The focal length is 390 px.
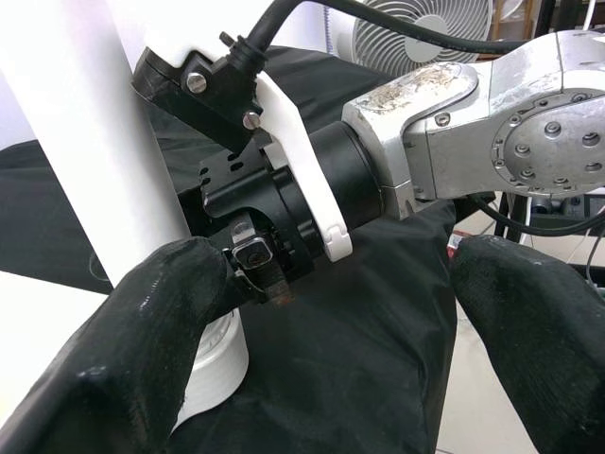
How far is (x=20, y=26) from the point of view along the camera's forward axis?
0.102 metres

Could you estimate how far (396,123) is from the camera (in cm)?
14.7

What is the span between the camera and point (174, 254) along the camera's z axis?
0.083 m

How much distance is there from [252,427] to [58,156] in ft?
0.467

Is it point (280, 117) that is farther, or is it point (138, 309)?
point (280, 117)

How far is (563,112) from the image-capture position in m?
0.133

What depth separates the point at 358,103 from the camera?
15.6 centimetres

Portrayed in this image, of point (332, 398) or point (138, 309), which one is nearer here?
point (138, 309)

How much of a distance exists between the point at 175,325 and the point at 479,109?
0.423 feet

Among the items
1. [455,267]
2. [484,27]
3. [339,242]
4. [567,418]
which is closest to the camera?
[567,418]

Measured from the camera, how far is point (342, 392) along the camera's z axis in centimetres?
19.0

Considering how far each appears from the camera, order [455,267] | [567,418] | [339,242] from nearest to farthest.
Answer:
[567,418] → [455,267] → [339,242]

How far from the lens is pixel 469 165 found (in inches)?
6.04

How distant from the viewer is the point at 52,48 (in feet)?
0.347

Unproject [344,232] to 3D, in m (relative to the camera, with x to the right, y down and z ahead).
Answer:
(0.015, 0.003, 0.150)

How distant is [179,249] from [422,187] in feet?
0.370

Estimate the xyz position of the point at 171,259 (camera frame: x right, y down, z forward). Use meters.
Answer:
(-0.028, 0.007, 0.080)

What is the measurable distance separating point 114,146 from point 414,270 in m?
0.191

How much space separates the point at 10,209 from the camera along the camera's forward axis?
0.362 m

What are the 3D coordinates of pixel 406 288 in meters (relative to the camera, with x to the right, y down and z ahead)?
(0.062, 0.039, 0.239)

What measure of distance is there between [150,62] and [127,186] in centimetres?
4.2

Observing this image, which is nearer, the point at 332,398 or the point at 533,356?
the point at 533,356

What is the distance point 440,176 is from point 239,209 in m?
0.084
